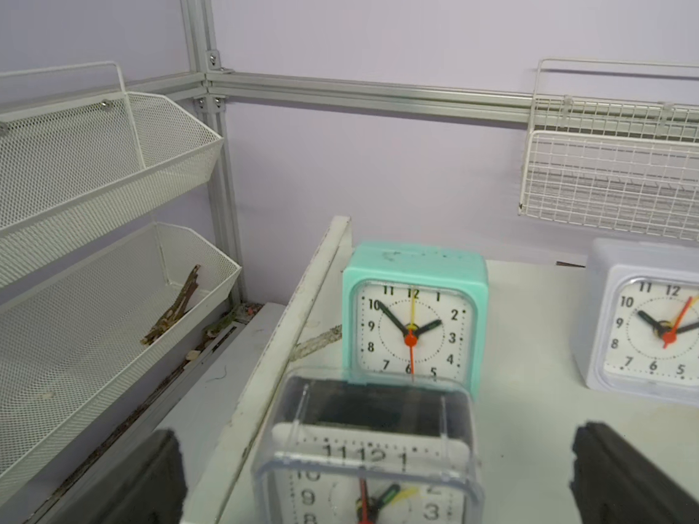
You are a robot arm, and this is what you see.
Looking at this frame, should the TCP go left to align with the white square clock at (671, 314)? (Y/N) -> N
How far is the white square clock at (671, 314) in front of your fingers, counting only the direction they point? -> 8.1 centimetres
I need to know whether the mint green clock at (416, 291) is less than 3.3 centimetres from the hand's fingertips. (Y/N) -> N
